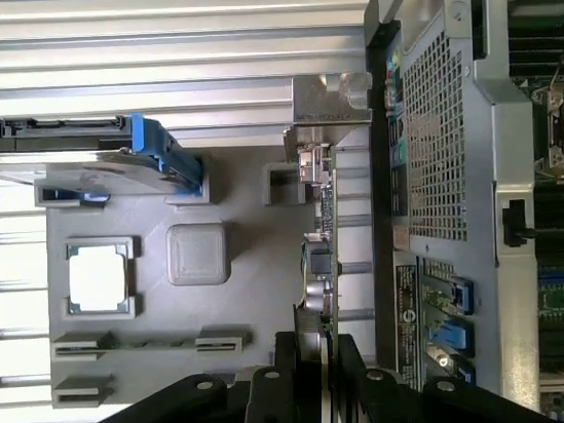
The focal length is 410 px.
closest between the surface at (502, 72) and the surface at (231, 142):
The surface at (502, 72).
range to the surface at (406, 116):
0.28 meters.
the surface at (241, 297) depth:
0.33 meters.
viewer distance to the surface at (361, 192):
0.34 meters.
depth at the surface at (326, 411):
0.13 meters.
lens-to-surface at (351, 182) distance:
0.34 meters.
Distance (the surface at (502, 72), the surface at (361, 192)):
0.17 meters.
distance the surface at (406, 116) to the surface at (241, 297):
0.19 meters.
